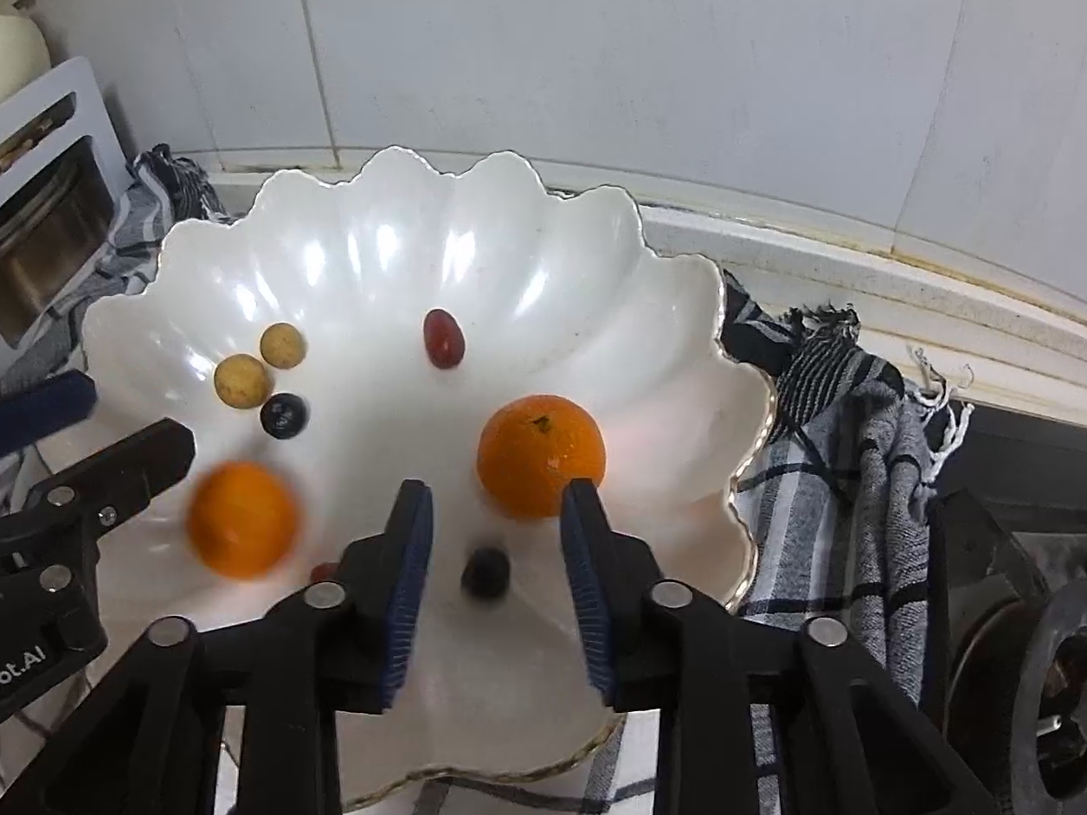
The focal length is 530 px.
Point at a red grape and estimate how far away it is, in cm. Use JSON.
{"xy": [443, 337], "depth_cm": 24.3}
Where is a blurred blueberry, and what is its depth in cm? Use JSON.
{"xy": [486, 574], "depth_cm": 17.3}
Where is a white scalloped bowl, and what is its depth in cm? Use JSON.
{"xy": [350, 266], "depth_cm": 26.9}
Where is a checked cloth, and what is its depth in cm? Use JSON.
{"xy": [835, 448], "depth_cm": 19.5}
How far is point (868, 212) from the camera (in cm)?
23.2
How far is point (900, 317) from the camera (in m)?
0.251
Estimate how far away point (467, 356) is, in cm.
25.1
